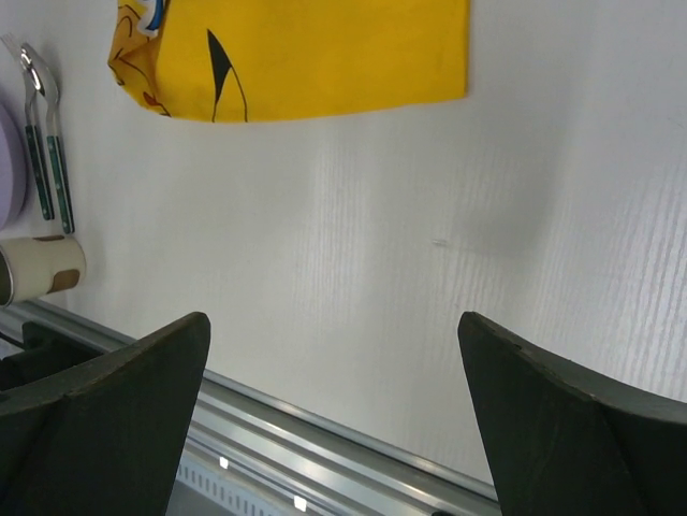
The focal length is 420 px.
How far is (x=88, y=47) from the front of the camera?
1.439 ft

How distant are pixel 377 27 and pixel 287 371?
28.9 centimetres

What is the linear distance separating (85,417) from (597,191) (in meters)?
0.267

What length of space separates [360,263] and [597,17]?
211 mm

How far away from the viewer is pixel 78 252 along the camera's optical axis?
1.662 feet

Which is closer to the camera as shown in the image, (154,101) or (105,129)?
(154,101)

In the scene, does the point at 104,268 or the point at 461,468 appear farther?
the point at 104,268

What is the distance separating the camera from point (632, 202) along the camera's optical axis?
23.7 centimetres

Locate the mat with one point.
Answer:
(322,54)

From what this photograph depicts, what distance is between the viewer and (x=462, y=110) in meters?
0.272

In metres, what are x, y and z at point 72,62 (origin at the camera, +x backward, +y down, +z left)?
(-0.457, -0.218, 0.298)

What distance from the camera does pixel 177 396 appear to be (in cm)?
12.0

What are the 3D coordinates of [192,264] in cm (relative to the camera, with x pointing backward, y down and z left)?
(-42.0, 0.3, 15.1)

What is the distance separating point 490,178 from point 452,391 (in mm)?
156

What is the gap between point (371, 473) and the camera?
0.358 meters

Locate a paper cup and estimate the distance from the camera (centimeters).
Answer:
(43,269), 47.0 centimeters

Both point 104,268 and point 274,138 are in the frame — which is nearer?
point 274,138

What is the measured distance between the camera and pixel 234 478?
440 mm

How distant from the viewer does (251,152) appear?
359mm
